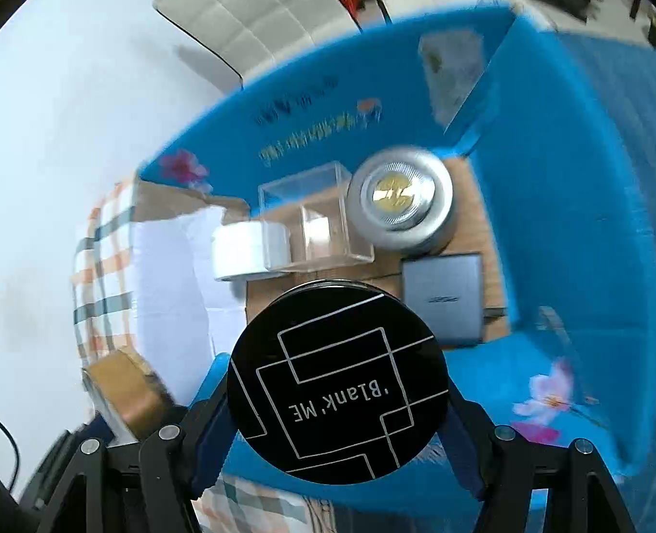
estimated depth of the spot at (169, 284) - 219 mm
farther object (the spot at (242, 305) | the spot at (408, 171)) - the spot at (242, 305)
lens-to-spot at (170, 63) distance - 653 mm
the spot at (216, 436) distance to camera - 77 mm
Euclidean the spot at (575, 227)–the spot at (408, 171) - 99 mm
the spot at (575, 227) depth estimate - 115 mm
